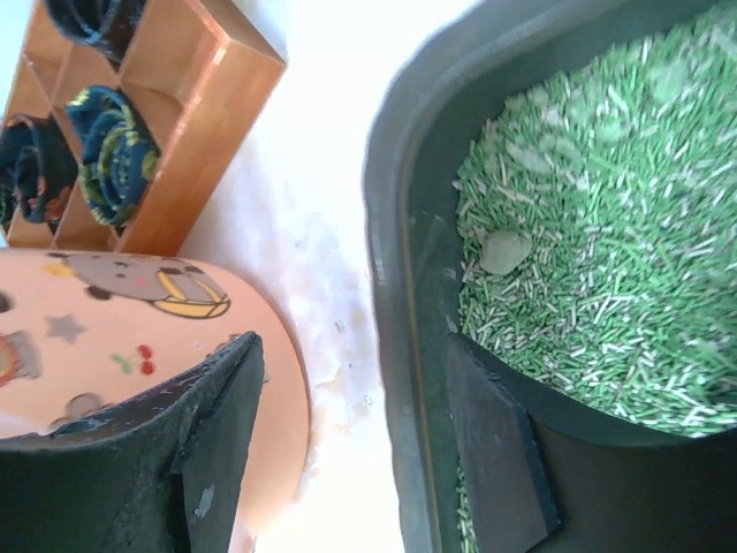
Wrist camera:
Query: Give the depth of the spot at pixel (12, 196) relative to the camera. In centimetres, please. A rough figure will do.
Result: around 44 cm
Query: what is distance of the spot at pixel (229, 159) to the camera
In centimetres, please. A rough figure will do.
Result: around 33 cm
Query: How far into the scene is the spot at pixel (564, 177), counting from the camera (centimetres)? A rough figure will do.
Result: around 18 cm
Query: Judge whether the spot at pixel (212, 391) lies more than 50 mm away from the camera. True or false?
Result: true
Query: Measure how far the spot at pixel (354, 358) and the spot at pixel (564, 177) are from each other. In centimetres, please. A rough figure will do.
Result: around 15 cm
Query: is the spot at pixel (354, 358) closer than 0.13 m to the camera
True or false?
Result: false
